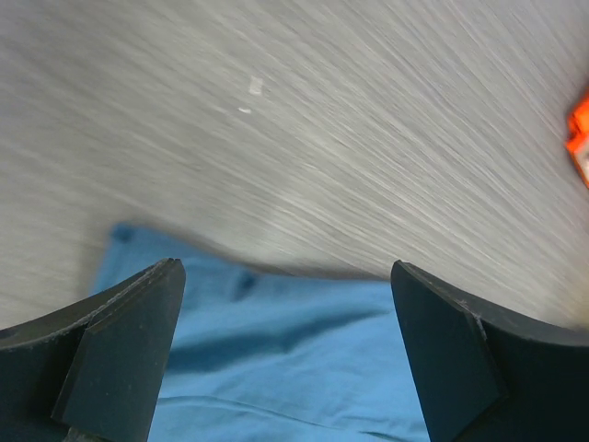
**Question:** Give me the fingertip distance to the blue cloth at pixel (277, 360). Measure in centimetres. Format: JSON
**Answer:** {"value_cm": 14.0}

